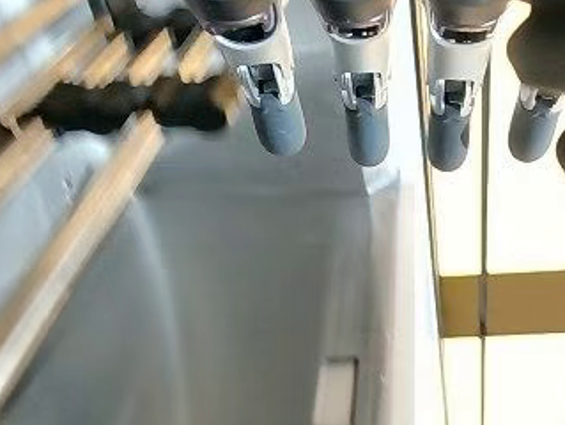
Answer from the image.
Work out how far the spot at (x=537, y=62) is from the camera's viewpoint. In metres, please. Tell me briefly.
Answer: Looks like 0.060 m.
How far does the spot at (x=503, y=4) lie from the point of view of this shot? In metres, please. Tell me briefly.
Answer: About 0.107 m from the camera.
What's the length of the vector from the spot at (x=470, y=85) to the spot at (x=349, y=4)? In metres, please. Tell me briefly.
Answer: Straight line: 0.044 m.
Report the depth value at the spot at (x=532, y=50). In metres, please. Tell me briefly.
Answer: Around 0.060 m.
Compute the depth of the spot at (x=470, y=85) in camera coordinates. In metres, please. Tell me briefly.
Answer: 0.151 m or so.
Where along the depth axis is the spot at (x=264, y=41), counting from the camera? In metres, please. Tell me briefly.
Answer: 0.148 m, roughly.
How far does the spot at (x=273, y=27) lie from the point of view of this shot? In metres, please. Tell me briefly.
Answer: Maybe 0.146 m.
